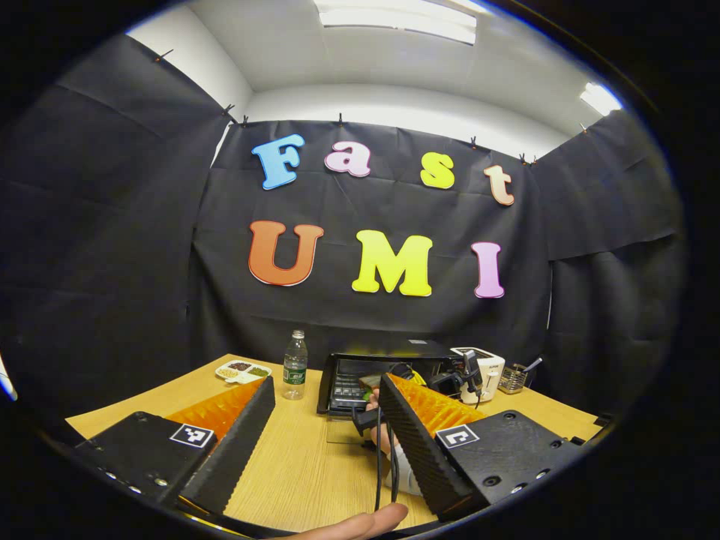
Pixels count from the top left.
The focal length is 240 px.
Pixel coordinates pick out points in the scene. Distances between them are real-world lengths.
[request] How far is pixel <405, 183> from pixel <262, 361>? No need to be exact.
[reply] 108 centimetres
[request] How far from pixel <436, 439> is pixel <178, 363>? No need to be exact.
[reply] 103 centimetres
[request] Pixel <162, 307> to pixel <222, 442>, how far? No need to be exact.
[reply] 89 centimetres
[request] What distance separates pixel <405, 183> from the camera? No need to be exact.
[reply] 105 centimetres
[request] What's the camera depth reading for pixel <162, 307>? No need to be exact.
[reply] 65 centimetres
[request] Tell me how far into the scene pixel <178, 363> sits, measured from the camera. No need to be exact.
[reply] 68 centimetres
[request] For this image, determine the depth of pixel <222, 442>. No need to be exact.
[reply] 6 centimetres
